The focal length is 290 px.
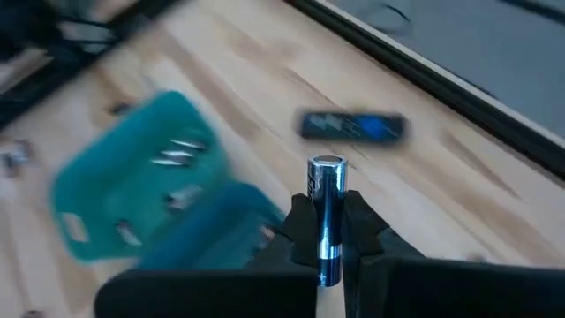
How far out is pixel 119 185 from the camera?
1.355 ft

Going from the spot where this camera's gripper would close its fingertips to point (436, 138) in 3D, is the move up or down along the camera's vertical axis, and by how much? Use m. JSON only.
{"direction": "up", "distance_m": 0.048}

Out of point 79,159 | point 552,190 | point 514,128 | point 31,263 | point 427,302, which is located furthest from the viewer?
point 31,263

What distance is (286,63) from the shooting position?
0.460 m

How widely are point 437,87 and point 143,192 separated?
42.7 cm

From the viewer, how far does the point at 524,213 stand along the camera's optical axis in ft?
0.979

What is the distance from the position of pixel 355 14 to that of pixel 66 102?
0.549 metres

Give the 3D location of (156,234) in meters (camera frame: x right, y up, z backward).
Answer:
(-0.170, -0.094, -0.370)

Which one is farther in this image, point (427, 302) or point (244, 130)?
point (244, 130)

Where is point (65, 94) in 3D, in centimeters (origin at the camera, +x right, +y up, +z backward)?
(-42.8, 13.0, -54.7)

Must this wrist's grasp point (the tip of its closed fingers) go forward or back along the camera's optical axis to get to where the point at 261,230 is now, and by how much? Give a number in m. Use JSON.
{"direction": "forward", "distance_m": 0.234}

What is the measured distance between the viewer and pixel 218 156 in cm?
40.8

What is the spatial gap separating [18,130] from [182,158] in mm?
379

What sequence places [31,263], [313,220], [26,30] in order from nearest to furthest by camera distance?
[313,220] → [31,263] → [26,30]

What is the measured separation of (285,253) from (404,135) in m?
0.339

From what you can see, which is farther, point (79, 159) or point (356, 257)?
point (79, 159)

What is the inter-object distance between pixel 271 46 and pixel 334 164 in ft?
1.430

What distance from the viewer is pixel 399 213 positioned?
325 millimetres

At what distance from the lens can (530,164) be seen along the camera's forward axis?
0.318m

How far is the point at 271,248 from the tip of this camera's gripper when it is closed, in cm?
4.5

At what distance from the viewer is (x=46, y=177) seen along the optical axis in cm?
46.7

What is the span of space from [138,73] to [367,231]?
1.879 ft

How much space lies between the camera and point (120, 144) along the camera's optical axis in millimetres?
380

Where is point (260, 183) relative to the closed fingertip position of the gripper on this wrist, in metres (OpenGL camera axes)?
(-0.045, -0.009, -0.269)

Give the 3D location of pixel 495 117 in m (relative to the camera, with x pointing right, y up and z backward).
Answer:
(0.248, 0.054, -0.338)

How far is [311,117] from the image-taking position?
1.251 feet
